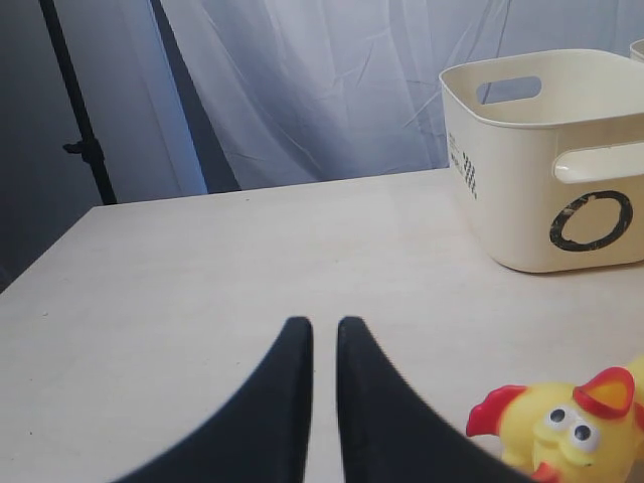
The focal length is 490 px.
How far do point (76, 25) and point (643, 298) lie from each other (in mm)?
973

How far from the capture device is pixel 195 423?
1.171ft

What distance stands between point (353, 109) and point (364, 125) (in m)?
0.034

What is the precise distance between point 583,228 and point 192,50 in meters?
0.715

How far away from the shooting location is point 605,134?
0.365m

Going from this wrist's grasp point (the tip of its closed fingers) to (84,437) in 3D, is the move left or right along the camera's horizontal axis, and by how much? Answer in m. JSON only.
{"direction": "left", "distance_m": 0.173}

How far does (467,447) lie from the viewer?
68mm

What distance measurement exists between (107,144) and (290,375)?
1.068 metres

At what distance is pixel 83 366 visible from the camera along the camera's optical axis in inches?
16.94

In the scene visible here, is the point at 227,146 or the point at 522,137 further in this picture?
the point at 227,146

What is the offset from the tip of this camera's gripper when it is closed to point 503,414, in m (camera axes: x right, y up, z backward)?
(0.096, -0.072, -0.146)

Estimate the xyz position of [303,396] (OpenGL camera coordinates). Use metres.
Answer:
(-0.003, -0.033, -0.092)

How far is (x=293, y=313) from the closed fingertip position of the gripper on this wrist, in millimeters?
336

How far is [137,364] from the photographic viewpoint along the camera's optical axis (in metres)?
0.422

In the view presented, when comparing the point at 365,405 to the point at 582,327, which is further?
the point at 582,327

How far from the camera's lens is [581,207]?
1.312 feet

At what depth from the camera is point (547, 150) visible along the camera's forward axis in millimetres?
378

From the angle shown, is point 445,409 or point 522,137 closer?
point 445,409

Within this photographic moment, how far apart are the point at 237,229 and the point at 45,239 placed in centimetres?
68.2

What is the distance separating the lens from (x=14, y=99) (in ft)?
3.066

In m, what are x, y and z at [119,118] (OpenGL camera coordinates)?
(-0.410, 0.205, -1.017)

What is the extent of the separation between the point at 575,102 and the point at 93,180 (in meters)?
0.844

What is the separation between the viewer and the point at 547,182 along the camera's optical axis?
39.1 cm

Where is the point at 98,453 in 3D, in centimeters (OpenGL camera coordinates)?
(-15.4, -16.3, -34.8)

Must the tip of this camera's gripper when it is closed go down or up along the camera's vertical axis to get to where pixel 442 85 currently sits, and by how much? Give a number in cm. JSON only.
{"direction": "up", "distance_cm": 17.3}

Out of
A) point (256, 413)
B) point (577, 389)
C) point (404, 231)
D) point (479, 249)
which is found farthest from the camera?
point (404, 231)

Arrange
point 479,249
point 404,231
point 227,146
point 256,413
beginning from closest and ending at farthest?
point 256,413 < point 479,249 < point 404,231 < point 227,146
